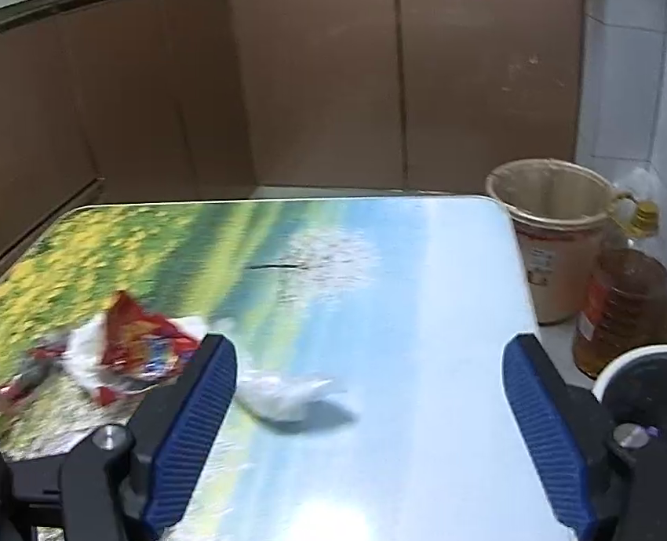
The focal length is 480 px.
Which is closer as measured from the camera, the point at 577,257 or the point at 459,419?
the point at 459,419

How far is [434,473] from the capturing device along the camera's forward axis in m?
0.270

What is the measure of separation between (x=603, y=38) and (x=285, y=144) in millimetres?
876

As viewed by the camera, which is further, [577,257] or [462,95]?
[462,95]

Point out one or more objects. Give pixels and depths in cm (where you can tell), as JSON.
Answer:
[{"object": "small red wrapper", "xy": [9, 387], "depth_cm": 32.7}, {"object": "crumpled clear plastic bag", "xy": [284, 391]}, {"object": "red snack bag", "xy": [136, 340], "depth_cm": 32.8}, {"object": "flower-print table", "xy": [378, 281], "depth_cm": 42.4}]

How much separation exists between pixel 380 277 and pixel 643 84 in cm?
80.0

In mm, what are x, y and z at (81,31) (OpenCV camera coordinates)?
(-443, -390, 669)

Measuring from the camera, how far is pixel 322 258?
0.463 meters

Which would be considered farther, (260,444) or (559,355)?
(559,355)

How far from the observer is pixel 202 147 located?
1.110 meters

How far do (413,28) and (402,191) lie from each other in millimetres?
451

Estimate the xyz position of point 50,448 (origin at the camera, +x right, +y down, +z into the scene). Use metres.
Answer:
(-0.214, 0.140, 0.302)

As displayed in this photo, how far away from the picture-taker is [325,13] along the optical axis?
1.062m

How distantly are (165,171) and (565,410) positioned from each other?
1022 millimetres

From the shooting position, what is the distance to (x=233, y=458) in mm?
295

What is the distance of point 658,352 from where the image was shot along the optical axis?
0.528 metres

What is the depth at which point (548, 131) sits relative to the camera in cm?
109.2

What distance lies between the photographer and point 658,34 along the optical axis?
28.33 inches
